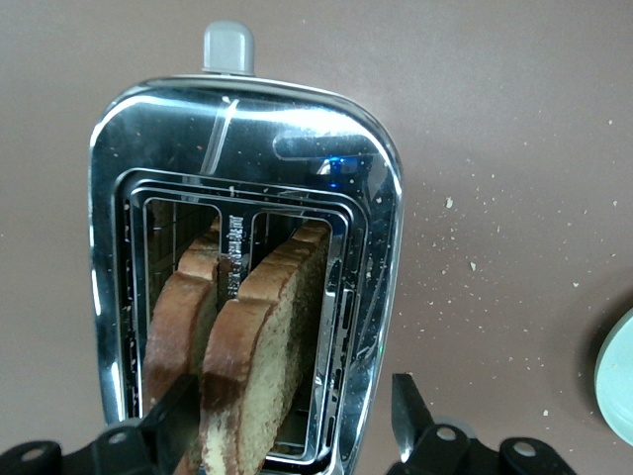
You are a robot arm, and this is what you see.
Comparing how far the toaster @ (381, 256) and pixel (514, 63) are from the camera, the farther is pixel (514, 63).
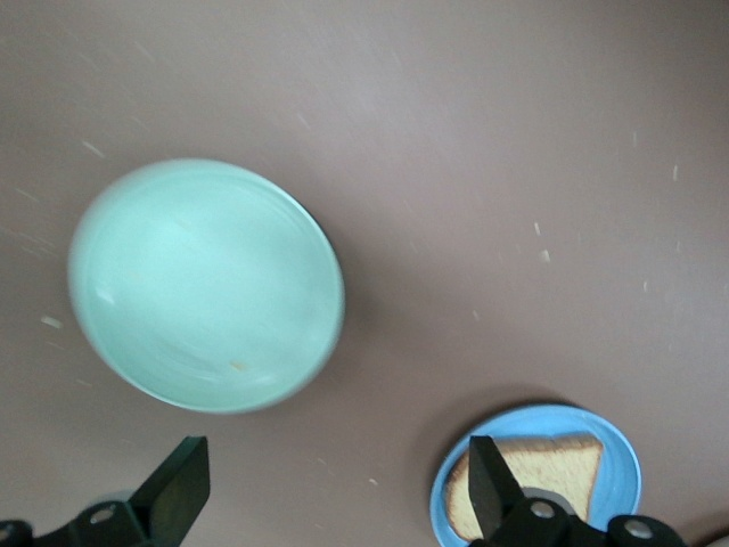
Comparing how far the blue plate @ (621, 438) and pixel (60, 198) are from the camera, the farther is the blue plate @ (621, 438).
